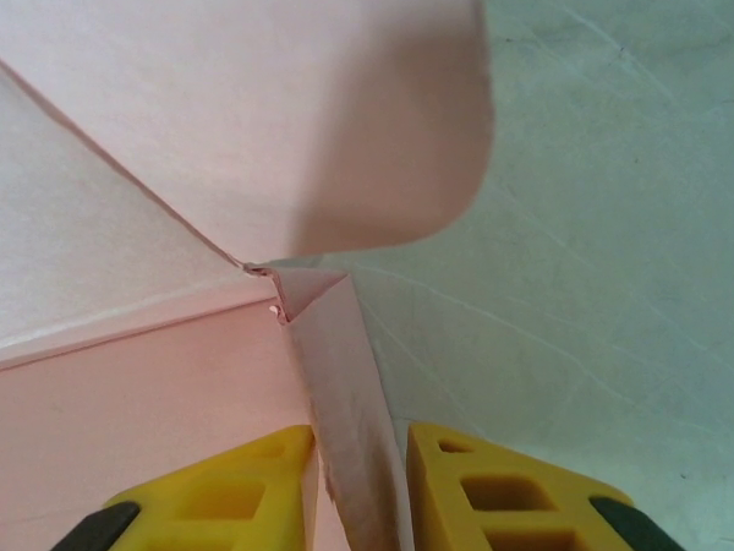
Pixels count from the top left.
Is point x=690, y=23 further away from the camera than point x=130, y=393? (yes/no) -> No.
What's the depth to point x=716, y=48? -> Judging by eye, point x=716, y=48 is 9.0 cm from the camera.
what depth is point x=434, y=278 at -> The distance between the lens and point x=434, y=278 is 10.5 cm.
Is the separation between point x=0, y=140 and the camera under 20 cm? (yes/no) -> Yes.
I'd like to know the distance between point x=716, y=48 and point x=690, y=23. -> The Euclidean distance from point x=716, y=48 to point x=690, y=23 measures 0.7 cm.
How far away from the viewer does point x=436, y=285 sit? -> Point x=436, y=285 lies at roughly 10.5 cm from the camera.
